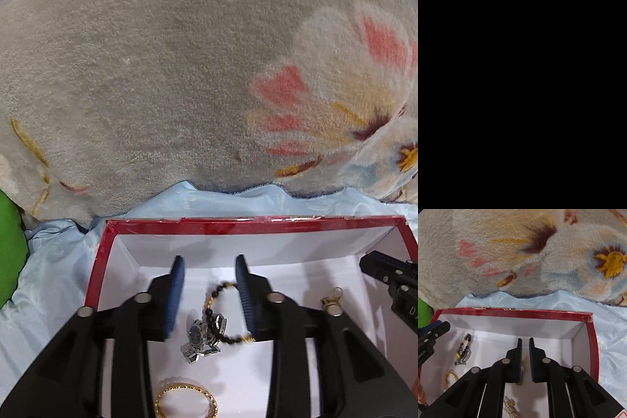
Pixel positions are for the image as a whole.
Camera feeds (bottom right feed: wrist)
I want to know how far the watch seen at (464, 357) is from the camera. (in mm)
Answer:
I'd say 185mm.
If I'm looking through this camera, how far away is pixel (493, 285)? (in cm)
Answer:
Approximately 20.2cm.
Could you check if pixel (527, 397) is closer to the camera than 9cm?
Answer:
No
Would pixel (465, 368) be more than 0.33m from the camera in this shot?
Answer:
No
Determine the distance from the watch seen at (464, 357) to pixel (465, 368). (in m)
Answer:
Estimated: 0.028m.
